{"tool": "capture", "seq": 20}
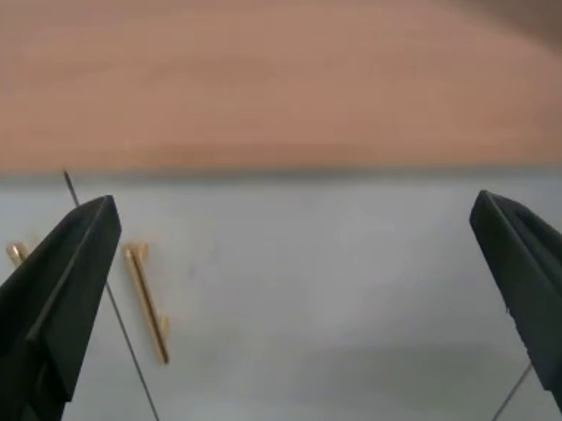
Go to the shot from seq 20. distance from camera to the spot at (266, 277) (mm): 367
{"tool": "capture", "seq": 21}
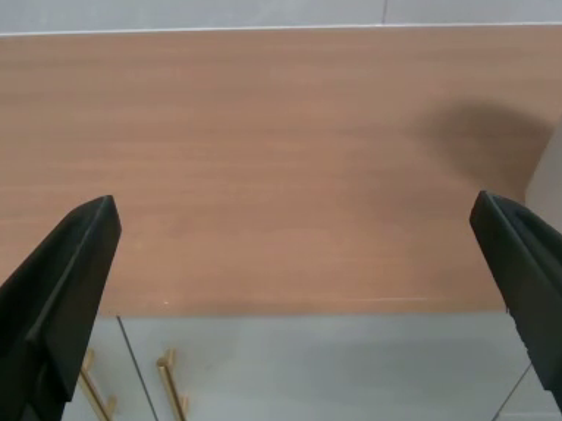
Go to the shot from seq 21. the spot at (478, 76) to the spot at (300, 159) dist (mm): 320
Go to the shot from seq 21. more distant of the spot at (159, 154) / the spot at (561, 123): spot at (159, 154)
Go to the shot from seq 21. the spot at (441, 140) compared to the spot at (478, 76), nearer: spot at (441, 140)
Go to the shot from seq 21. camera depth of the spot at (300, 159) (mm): 526
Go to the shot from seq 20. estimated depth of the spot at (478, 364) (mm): 480
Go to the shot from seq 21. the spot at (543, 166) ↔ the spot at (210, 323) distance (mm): 320
